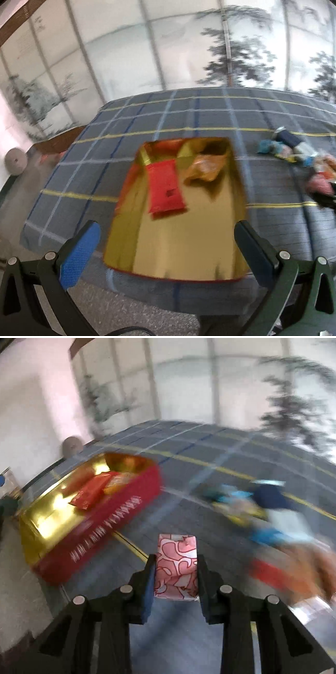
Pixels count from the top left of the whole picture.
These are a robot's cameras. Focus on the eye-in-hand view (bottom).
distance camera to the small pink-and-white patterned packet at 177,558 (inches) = 4
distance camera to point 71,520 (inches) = 10
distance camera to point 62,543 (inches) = 6
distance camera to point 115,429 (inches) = 66
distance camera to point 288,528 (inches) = 6
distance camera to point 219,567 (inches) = 6
